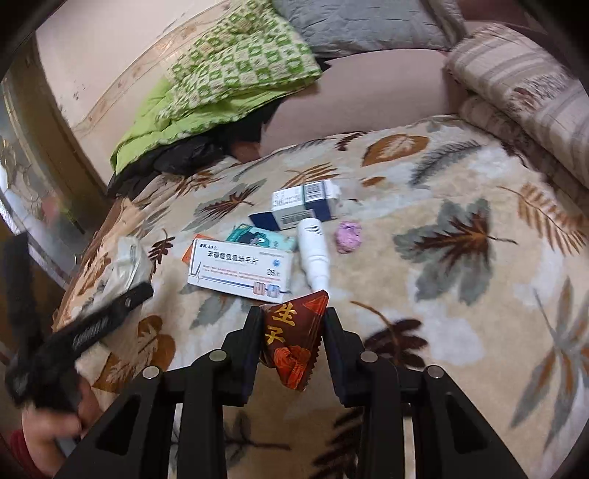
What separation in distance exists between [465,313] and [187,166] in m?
0.612

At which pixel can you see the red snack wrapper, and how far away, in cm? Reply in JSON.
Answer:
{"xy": [295, 343], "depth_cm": 10.1}

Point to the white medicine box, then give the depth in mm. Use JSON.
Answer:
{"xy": [241, 271], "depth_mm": 215}

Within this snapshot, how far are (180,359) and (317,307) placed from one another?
179 mm

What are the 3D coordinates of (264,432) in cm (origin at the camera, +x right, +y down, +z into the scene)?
(-2.0, 13.3, 13.0)

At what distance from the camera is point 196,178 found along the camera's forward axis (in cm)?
53.0

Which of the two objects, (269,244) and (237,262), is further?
(269,244)

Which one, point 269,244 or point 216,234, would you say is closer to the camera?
point 269,244

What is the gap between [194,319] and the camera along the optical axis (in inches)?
9.26

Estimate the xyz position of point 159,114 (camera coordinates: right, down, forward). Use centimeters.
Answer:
(-37.3, -40.0, 47.3)

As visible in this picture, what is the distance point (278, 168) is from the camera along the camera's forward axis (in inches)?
16.76

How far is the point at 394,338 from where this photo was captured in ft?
0.509

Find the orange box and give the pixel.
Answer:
(186, 254)

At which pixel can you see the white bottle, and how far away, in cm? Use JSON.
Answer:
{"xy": [313, 251], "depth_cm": 21.9}

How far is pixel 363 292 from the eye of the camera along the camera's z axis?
0.641ft

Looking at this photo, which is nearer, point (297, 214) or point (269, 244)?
point (269, 244)

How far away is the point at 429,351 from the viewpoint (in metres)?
0.136

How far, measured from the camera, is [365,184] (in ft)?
0.941

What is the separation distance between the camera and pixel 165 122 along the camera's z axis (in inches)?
18.85

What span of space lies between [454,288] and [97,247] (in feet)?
2.811

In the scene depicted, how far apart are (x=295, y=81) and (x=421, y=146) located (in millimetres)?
316
